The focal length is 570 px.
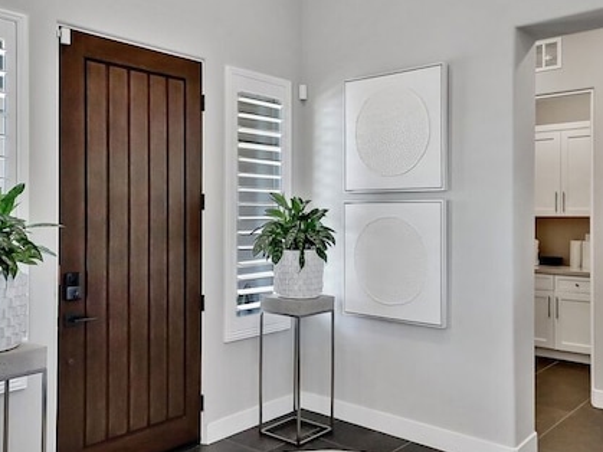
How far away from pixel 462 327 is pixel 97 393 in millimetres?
2182

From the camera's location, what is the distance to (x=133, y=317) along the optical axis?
3436 millimetres

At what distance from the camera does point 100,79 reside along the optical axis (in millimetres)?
3230

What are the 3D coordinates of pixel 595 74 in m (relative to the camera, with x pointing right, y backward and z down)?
(2.27, -4.27, -1.18)

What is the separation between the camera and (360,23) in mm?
4058

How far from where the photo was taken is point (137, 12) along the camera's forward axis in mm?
3388

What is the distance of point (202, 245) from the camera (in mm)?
3769

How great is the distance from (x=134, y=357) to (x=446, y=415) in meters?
1.96

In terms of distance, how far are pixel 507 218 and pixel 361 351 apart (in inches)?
57.1

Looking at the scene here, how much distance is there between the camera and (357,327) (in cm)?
412

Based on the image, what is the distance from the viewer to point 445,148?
357 cm

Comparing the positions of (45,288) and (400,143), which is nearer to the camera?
(45,288)

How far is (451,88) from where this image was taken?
3581 mm

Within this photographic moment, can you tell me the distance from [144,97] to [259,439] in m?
2.31

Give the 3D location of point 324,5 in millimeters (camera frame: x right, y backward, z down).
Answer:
(177, -4282, -1673)

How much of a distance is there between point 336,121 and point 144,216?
1.58 meters

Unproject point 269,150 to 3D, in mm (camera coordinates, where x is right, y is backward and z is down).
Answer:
(-225, -4155, -549)

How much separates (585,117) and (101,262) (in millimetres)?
4671

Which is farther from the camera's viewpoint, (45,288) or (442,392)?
(442,392)

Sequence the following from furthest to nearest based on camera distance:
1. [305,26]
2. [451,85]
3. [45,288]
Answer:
1. [305,26]
2. [451,85]
3. [45,288]

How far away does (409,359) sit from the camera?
12.6 ft

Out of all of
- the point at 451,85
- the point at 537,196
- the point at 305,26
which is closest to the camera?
the point at 451,85
